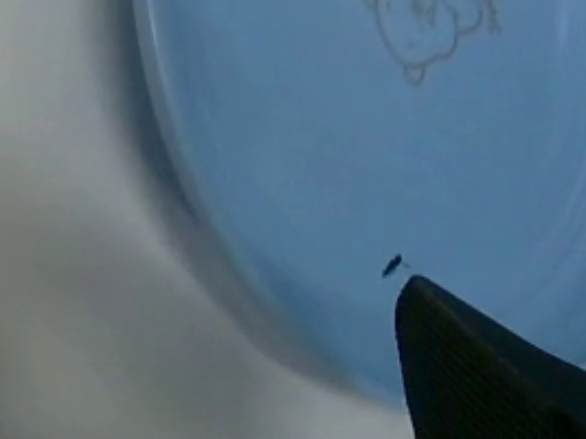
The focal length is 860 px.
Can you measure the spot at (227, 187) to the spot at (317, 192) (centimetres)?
about 2.8 centimetres

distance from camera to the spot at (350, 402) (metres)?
about 0.210 metres

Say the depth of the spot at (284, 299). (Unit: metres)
about 0.181 metres

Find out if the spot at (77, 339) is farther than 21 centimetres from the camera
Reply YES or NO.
NO

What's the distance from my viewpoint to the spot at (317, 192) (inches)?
about 7.8 inches

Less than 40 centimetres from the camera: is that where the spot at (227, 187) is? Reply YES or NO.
YES

